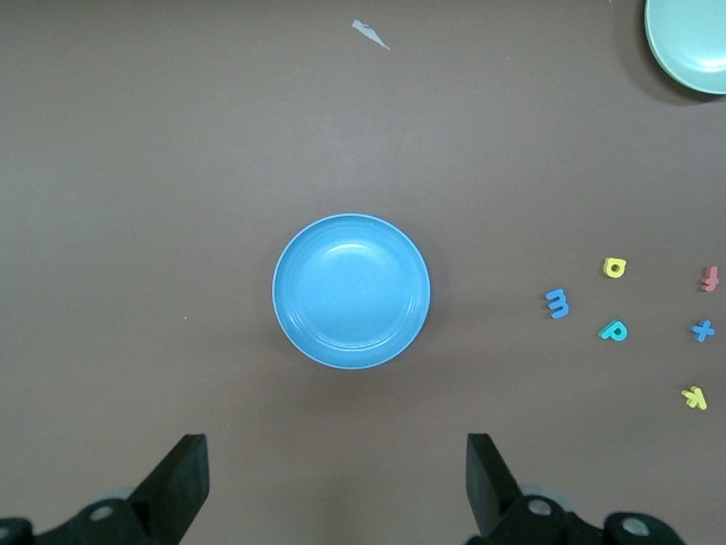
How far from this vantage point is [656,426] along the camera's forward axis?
60.1 cm

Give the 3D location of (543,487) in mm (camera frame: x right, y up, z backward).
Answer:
(248, -294, -610)

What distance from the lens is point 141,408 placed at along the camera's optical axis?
0.59 metres

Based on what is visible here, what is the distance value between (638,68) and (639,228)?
0.20 meters

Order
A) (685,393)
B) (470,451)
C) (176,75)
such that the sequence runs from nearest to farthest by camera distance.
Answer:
1. (470,451)
2. (176,75)
3. (685,393)

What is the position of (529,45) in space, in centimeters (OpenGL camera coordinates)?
(20.2, 28.7, -54.0)

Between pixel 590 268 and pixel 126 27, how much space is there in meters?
0.66

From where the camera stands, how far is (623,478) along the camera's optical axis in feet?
2.00

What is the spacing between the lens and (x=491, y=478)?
0.391ft

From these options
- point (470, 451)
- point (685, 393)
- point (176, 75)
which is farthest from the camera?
point (685, 393)

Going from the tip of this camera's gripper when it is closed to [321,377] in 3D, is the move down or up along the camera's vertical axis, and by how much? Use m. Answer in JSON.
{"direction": "down", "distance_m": 0.072}

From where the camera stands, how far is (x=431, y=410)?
0.59 meters

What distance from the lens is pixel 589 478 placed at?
609 millimetres

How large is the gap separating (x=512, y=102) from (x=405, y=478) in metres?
0.52

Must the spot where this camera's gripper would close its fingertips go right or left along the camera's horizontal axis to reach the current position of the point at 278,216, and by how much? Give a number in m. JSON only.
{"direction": "left", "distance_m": 0.102}

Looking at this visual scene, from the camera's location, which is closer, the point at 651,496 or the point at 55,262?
the point at 55,262

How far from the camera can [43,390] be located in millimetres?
589

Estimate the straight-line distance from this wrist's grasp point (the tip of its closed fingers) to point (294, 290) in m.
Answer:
0.41

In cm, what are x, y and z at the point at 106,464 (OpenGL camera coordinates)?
(-36.0, -25.9, -60.2)

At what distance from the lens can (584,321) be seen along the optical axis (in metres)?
0.58

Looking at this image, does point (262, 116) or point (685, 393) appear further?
point (685, 393)

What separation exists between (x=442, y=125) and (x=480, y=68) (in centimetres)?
8.3

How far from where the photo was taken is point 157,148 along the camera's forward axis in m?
0.55

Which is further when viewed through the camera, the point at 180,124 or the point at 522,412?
the point at 522,412

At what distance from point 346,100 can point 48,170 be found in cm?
38.9

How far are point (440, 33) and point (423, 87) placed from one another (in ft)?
0.22

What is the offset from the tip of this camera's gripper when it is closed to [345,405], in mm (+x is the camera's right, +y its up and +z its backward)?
(-18, -111, -430)
